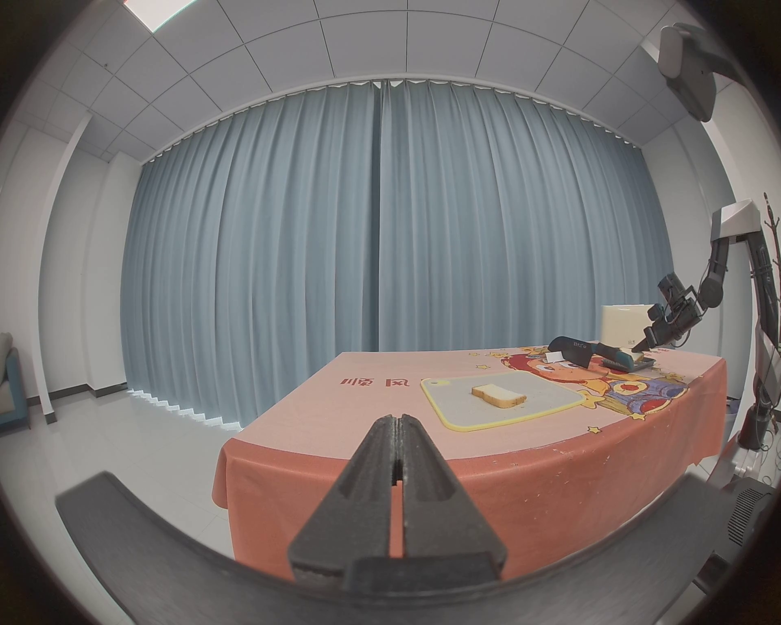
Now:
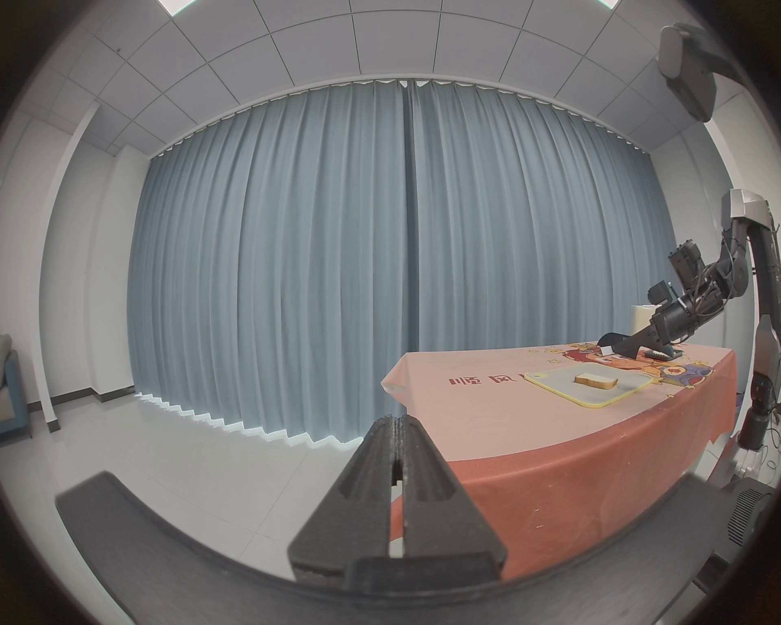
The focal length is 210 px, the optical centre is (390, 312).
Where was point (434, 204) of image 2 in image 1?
[399, 204]
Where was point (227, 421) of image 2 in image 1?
[208, 416]
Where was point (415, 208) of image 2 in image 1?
[379, 209]
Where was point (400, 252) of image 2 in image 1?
[362, 252]
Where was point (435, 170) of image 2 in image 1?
[402, 170]
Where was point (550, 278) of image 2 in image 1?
[522, 278]
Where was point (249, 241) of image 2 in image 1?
[226, 244]
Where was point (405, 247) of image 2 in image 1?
[367, 247]
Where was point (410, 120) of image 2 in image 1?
[380, 120]
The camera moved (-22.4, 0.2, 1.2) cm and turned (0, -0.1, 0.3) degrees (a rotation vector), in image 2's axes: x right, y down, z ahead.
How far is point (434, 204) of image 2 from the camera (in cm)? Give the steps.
Match in image 1: (399, 204)
Lens distortion: too large to triangulate
Depth ≈ 121.8 cm
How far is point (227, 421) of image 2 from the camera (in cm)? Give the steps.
Match in image 1: (208, 416)
Lens distortion: too large to triangulate
Depth ≈ 130.1 cm
